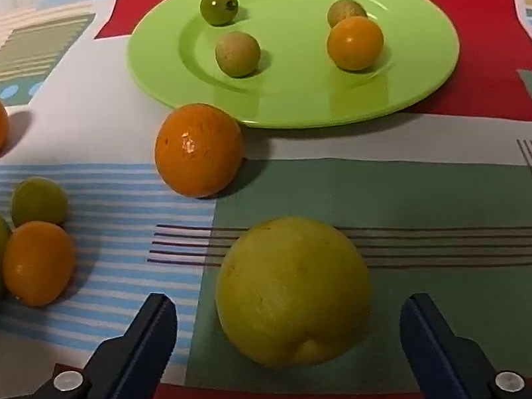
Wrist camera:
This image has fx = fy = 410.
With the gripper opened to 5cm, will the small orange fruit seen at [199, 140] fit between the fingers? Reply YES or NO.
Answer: YES
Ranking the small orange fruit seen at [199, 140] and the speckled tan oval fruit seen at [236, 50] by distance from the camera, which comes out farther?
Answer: speckled tan oval fruit
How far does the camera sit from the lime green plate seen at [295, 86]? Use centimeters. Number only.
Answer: 23
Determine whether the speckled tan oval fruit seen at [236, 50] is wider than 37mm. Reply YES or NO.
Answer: NO
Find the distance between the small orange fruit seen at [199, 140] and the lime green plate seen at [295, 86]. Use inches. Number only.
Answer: 3
